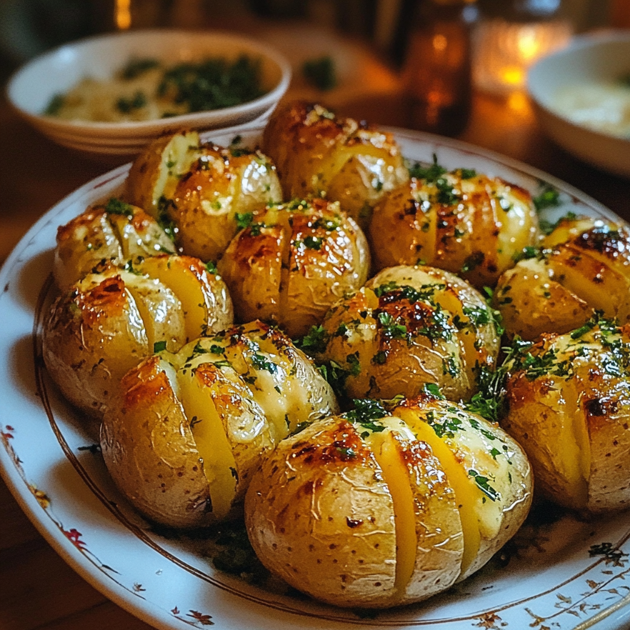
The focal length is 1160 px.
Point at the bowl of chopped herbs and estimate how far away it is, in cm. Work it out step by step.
Pixel: (148, 87)
Endpoints: (9, 100), (291, 71)
Span in pixels = √((291 − 9)² + (100 − 71)²) = 283 px
Physical span ≈ 13.2 cm
Distance = focal length × physical span ÷ span in pixels = 1160 × 13.2 ÷ 283 = 54.1 cm
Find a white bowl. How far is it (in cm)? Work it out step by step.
Pixel: (113, 59)
Endpoints: (9, 98), (291, 70)
Span in pixels = √((291 − 9)² + (98 − 70)²) = 283 px
Physical span ≈ 13.2 cm
Distance = focal length × physical span ÷ span in pixels = 1160 × 13.2 ÷ 283 = 54.1 cm
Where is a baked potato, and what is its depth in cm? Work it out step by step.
Pixel: (388, 501)
Endpoints: (249, 532), (530, 471)
Span in pixels = √((530 − 249)² + (532 − 471)²) = 288 px
Physical span ≈ 8.6 cm
Distance = focal length × physical span ÷ span in pixels = 1160 × 8.6 ÷ 288 = 34.6 cm
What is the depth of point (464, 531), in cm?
35.0
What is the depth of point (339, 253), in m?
0.412
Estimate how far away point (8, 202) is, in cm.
50.3
